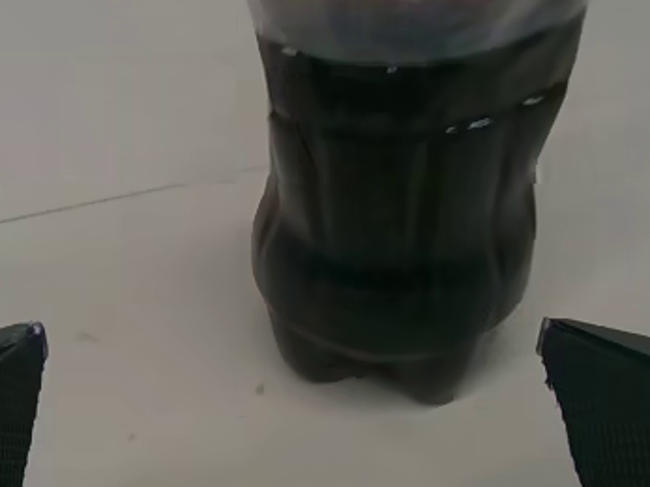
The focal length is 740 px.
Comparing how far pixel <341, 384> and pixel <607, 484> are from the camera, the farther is pixel <341, 384>.
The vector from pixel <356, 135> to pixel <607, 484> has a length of 7.1 cm.
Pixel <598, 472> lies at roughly 9.1 cm from the camera.
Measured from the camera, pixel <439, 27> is 12.5 cm away.
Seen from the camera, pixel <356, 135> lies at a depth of 13.4 cm.
